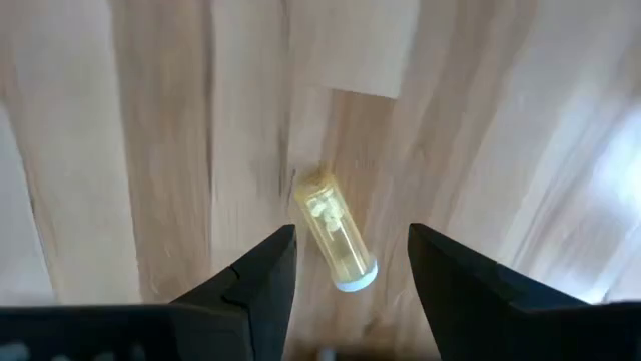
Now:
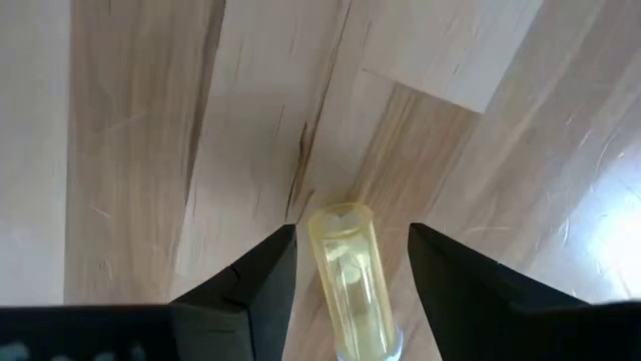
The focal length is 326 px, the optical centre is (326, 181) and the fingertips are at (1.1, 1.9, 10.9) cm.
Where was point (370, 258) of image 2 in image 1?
[342, 210]
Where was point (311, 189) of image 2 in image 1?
[293, 170]
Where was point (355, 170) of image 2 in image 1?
[319, 153]
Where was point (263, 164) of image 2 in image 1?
[258, 161]
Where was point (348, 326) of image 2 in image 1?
[338, 264]
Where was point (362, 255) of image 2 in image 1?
[336, 209]
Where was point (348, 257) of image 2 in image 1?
[326, 211]
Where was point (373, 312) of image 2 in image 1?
[353, 251]
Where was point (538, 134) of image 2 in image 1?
[438, 105]
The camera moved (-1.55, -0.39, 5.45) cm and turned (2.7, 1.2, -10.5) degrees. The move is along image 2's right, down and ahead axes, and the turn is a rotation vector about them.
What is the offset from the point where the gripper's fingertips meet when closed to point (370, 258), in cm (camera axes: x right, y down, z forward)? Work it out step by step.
In image 1: (342, 210)
Lens distortion: small
Without the rotation = (342, 210) rotated by (-2.7, -1.2, 10.5) degrees = (328, 227)
Parallax in x = 328 − 370 = -42 px
Pixels from centre = 328 − 326 = 2 px
Depth = (focal length × move right − pixels from centre × move ahead) ÷ parallax = (326 × (-1.55) − 2 × 5.45) ÷ (-42) = (-505.3 − 10.9) ÷ (-42) = -516.2 ÷ (-42) = 12.3 cm
Right of the camera = (x − centre x) × depth ÷ focal length = (370 − 326) × 12.3 ÷ 326 = 1.7 cm
Down from the camera = (y − centre y) × depth ÷ focal length = (258 − 181) × 12.3 ÷ 326 = 2.9 cm
Offset = (right, down, depth) − fingertips = (1.7, 2.9, 12.3) − (1.1, 1.9, 10.9) = (0.6, 1.0, 1.4) cm
Between the fingers? maybe
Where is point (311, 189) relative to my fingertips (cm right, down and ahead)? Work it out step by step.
In image 1: (293, 170)
Lens distortion: small
Without the rotation = (293, 170) rotated by (-2.7, -1.2, 10.5) degrees = (287, 179)
Parallax in x = 287 − 311 = -24 px
Pixels from centre = 287 − 326 = -39 px
Depth = (focal length × move right − pixels from centre × move ahead) ÷ parallax = (326 × (-1.55) − (-39) × 5.45) ÷ (-24) = (-505.3 − (-212.55)) ÷ (-24) = -292.75 ÷ (-24) = 12.2 cm
Right of the camera = (x − centre x) × depth ÷ focal length = (311 − 326) × 12.2 ÷ 326 = -0.6 cm
Down from the camera = (y − centre y) × depth ÷ focal length = (189 − 181) × 12.2 ÷ 326 = 0.3 cm
Offset = (right, down, depth) − fingertips = (-0.6, 0.3, 12.2) − (1.1, 1.9, 10.9) = (-1.7, -1.6, 1.3) cm
Between the fingers? no
